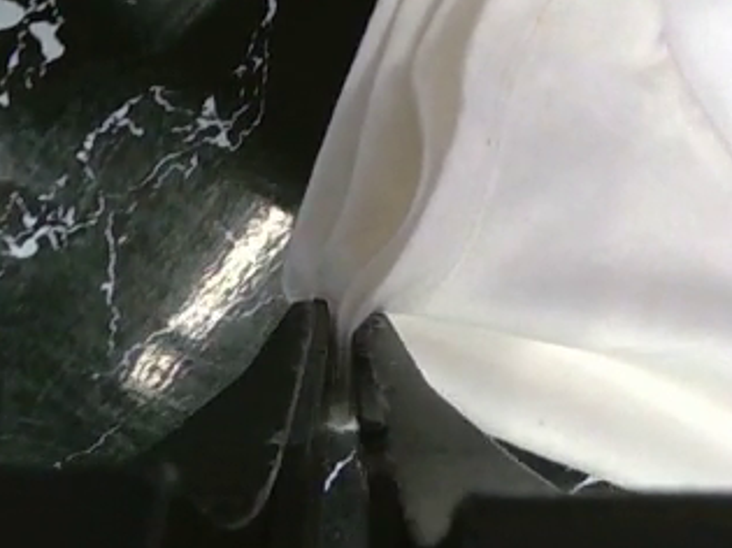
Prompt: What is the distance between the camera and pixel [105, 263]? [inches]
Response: around 7.7 inches

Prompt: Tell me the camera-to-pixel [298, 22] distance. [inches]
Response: around 7.2 inches

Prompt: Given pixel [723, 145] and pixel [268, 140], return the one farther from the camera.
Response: pixel [723, 145]

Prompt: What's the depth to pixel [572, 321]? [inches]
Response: around 9.8 inches

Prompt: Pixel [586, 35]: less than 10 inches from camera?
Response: yes

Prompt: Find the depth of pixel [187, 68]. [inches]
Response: around 7.0 inches

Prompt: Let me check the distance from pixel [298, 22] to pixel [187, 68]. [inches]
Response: around 1.0 inches

